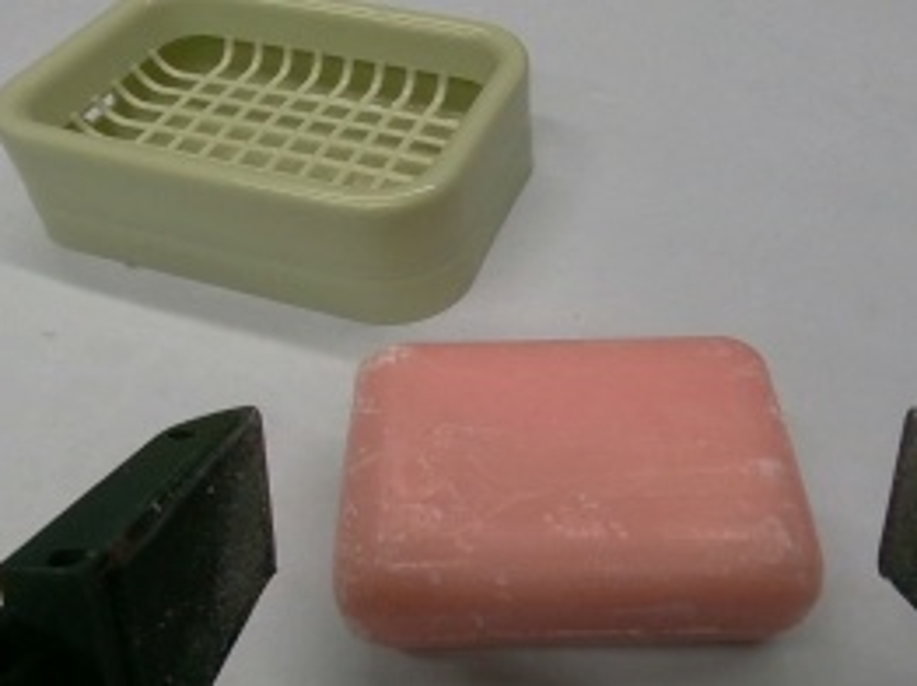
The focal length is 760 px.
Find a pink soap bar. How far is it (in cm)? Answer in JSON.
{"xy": [572, 505], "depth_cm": 11.8}
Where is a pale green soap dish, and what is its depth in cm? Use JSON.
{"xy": [271, 148], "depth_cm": 19.6}
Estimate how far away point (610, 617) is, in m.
0.117
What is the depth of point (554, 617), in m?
0.116
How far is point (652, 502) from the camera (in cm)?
11.8
